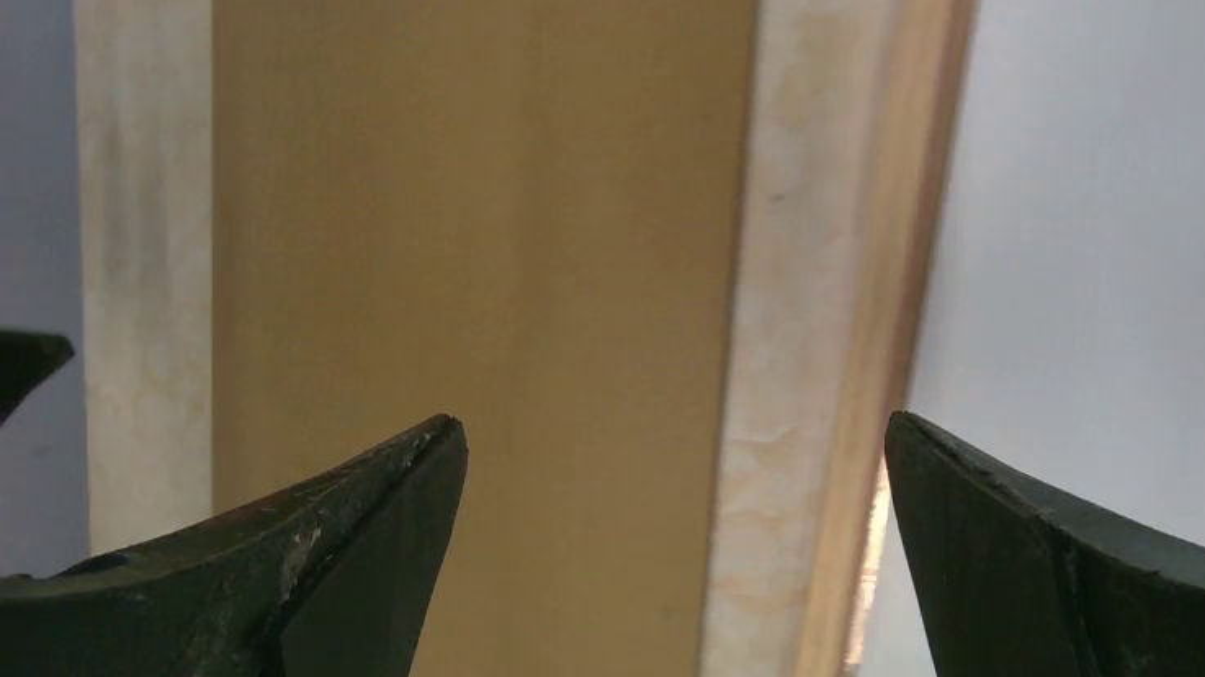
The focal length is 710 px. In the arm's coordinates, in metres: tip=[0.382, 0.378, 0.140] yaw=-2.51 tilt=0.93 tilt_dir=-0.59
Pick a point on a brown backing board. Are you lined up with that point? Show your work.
Brown backing board: at (478, 87)
Where the gripper would land if lowered straight down: (816, 382)
Error right in the picture ≈ -0.147 m
Error up in the picture ≈ 0.122 m
Picture right, in the arm's axes = (cos(yaw), sin(yaw)) = (cos(-2.51), sin(-2.51)) = (-0.807, -0.590)
Picture up, in the arm's axes = (-sin(yaw), cos(yaw)) = (0.590, -0.807)
Move = error right * picture right + error up * picture up = -0.147 * (-0.807, -0.590) + 0.122 * (0.590, -0.807) = (0.191, -0.012) m
New position = tip + move = (0.382, 0.378) + (0.191, -0.012) = (0.573, 0.366) m
Length of the move = sqrt(0.191^2 + (-0.012)^2) = 0.191 m
Lined up (within 0.02 m)? 0.191 >= 0.02, so no
